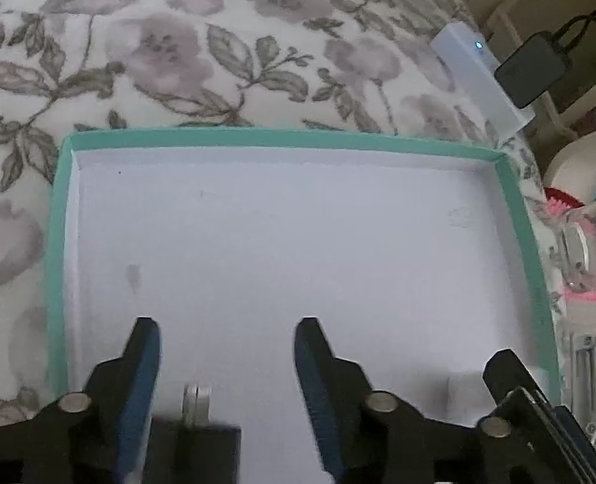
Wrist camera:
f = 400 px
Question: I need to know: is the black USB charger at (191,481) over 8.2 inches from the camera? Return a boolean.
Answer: false

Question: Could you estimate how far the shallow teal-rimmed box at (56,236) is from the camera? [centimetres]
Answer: 14.8

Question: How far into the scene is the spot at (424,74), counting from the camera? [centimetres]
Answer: 31.3

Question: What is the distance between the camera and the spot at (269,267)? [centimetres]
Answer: 20.5

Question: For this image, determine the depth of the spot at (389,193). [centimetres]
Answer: 24.8

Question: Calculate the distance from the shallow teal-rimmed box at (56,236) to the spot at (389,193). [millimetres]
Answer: 193

